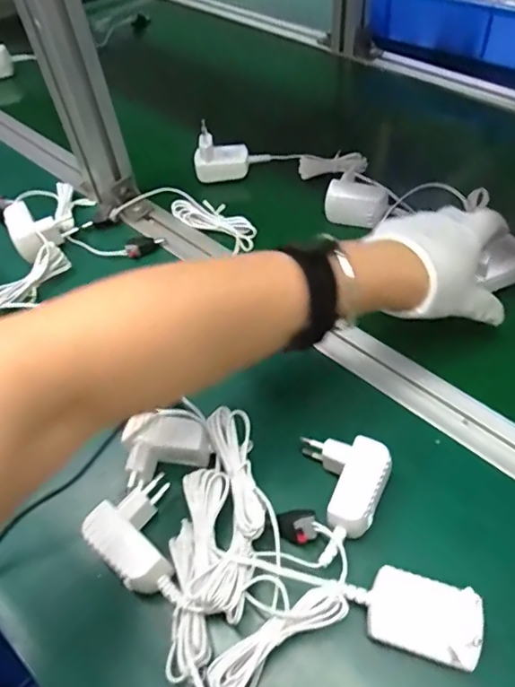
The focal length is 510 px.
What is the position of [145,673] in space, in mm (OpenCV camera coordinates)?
(-77, 227, 353)

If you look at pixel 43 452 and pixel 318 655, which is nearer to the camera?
pixel 43 452

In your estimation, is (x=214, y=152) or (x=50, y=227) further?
(x=214, y=152)

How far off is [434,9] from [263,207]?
0.40 m

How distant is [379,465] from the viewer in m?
0.33

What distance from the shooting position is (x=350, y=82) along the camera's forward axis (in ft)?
2.62

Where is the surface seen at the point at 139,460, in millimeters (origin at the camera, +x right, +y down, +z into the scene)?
(-82, 82, 359)

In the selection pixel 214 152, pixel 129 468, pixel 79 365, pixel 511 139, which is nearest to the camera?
pixel 79 365

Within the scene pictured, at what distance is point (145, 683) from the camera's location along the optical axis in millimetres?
350

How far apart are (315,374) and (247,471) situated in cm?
10.9

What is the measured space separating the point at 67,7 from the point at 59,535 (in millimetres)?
419

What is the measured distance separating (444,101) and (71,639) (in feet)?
4.00

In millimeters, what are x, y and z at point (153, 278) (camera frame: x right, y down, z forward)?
(-54, -34, 267)

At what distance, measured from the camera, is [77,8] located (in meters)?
0.44

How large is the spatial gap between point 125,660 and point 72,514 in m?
0.11

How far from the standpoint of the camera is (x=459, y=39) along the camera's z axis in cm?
70.6

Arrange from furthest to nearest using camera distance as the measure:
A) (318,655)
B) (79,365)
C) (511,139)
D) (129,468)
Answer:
(511,139) → (129,468) → (318,655) → (79,365)

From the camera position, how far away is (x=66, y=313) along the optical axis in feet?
0.80

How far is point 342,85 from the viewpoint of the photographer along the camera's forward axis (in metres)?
0.80

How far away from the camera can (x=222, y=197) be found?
0.60 m

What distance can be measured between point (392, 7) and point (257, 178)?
0.36 m

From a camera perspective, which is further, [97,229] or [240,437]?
[97,229]

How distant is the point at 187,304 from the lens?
10.25 inches
